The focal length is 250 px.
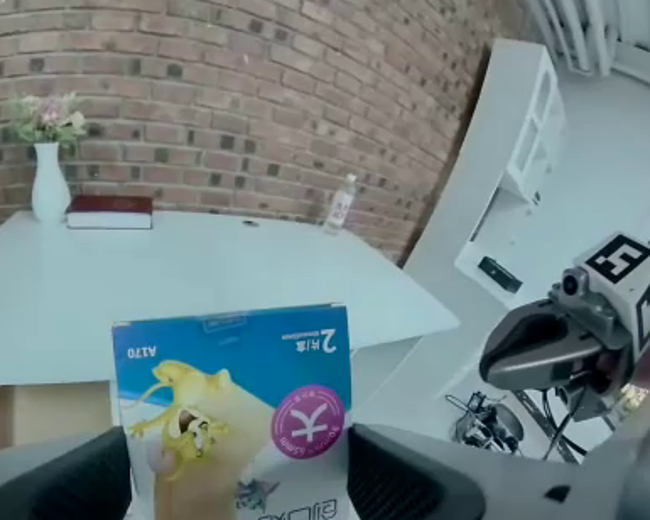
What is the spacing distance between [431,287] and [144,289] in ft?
4.87

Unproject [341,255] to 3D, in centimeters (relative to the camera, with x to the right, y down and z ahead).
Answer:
(6.0, -1.5, 92.9)

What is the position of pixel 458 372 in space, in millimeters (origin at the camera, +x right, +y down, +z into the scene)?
(766, 578, 1342)

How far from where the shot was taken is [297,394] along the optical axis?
0.09 meters

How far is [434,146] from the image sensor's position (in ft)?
4.55

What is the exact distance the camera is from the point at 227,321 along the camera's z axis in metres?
0.08

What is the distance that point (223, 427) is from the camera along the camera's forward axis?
72mm

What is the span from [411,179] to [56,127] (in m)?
1.48

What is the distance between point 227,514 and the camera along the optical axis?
6.6 centimetres

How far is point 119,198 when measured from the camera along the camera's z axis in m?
0.60

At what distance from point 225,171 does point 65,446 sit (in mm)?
903

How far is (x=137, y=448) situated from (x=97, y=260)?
1.759 feet

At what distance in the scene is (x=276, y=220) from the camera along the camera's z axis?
3.331 feet

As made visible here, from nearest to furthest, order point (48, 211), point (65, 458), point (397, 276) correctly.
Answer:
point (65, 458) < point (48, 211) < point (397, 276)

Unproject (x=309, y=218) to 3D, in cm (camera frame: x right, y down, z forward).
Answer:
(-6.3, -18.2, 114.6)

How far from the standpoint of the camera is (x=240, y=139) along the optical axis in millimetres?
803

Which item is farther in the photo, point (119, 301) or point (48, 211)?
point (48, 211)

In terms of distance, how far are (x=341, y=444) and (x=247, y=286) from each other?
1.573 ft

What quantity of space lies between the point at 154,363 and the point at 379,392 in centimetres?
167.7

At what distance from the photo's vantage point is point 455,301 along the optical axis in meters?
1.41

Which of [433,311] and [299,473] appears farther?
[433,311]

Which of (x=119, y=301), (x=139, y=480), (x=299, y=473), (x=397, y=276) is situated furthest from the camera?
(x=397, y=276)
